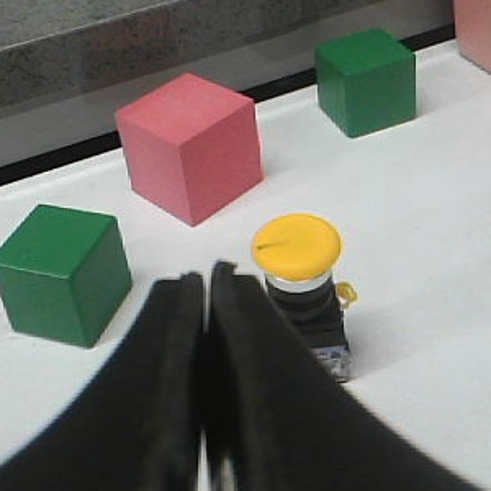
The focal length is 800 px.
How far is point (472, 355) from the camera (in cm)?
36.6
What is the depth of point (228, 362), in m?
0.093
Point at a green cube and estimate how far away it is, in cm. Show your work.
Location: (59, 270)
Edges: (45, 338), (73, 210)
Size in pixels = √((73 − 45)² + (338 − 210)²) = 131 px
Real size ≈ 6.6 cm
Depth = focal length × real size ÷ size in pixels = 800 × 6.6 ÷ 131 = 40.3 cm
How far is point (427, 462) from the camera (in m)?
0.068
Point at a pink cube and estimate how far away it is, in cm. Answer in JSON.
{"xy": [190, 131], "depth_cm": 44.9}
